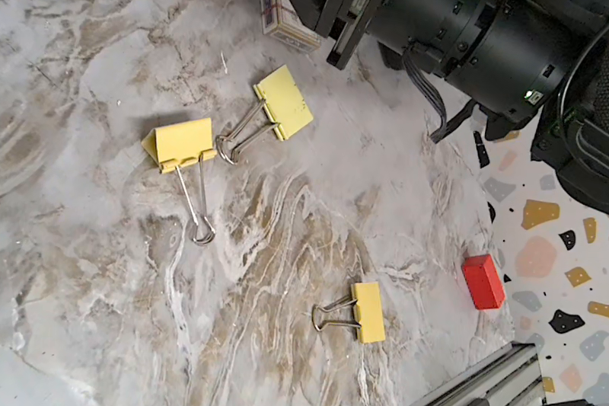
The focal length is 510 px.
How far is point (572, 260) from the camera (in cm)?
73.7
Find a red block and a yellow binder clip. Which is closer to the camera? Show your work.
Red block: pixel (480, 275), depth ~ 63.9 cm
Yellow binder clip: pixel (368, 322), depth ~ 46.2 cm
Compare the depths: 46.2 < 63.9
Closer: yellow binder clip
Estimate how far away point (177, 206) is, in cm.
35.1
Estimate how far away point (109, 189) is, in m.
0.318
